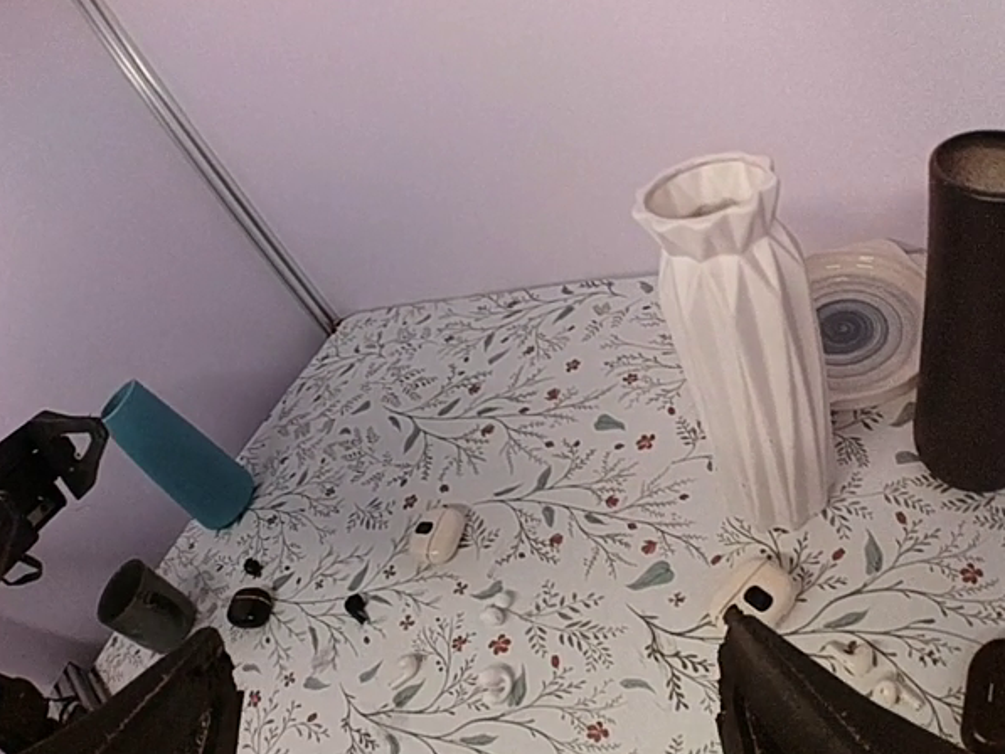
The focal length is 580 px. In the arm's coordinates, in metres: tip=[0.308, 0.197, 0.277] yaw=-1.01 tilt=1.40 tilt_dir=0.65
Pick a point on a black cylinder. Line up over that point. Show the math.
Black cylinder: pixel (962, 364)
Spot straight below the gripper: below the image
Gap right in the image: about 0.213 m
Gap up in the image: about 0.139 m
Image right, in the arm's axes = (cos(yaw), sin(yaw)) = (cos(-1.01), sin(-1.01)) = (0.532, -0.847)
Image up, in the arm's axes = (-sin(yaw), cos(yaw)) = (0.847, 0.532)
Move = gap right * image right + gap up * image up = 0.213 * (0.532, -0.847) + 0.139 * (0.847, 0.532) = (0.231, -0.106) m
Target = tip + move = (0.308, 0.197) + (0.231, -0.106) = (0.539, 0.091) m
Distance to move = sqrt(0.231^2 + (-0.106)^2) = 0.254 m
Lined up already (within 0.02 m)? 0.254 >= 0.02, so no
